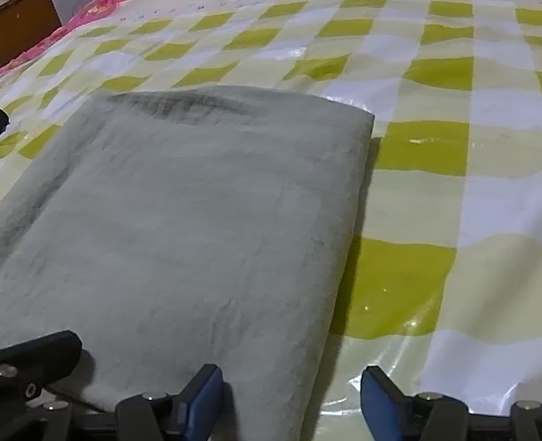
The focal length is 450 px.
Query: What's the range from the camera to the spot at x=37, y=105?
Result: About 49.7 cm.
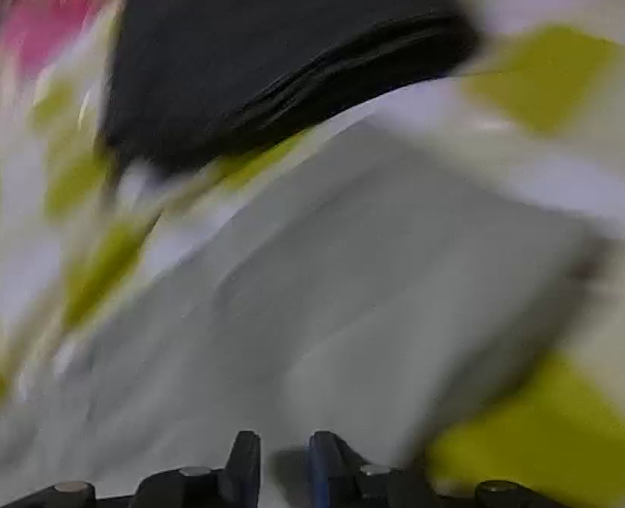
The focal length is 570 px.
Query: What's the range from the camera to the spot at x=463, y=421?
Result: About 13.0 cm.
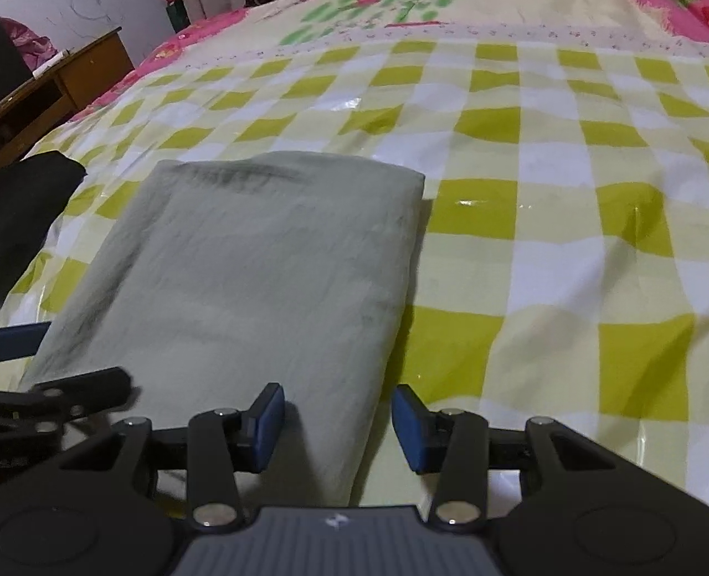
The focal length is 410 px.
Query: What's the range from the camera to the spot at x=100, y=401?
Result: About 15.4 cm.
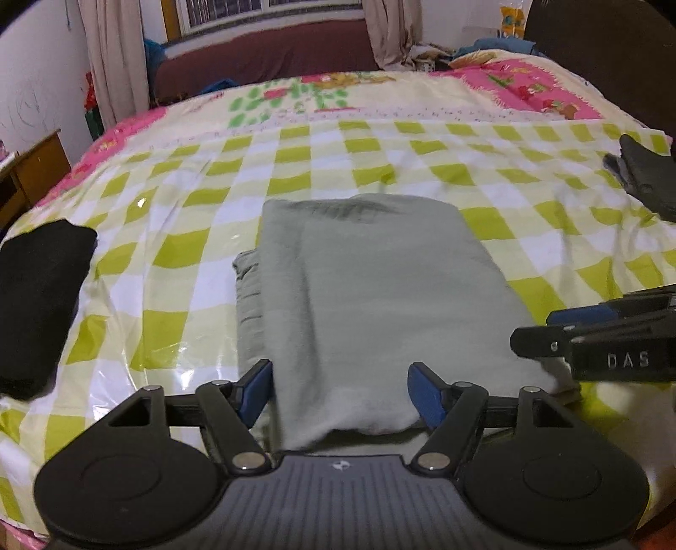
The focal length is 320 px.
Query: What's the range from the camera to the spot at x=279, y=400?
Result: About 14.0 cm.
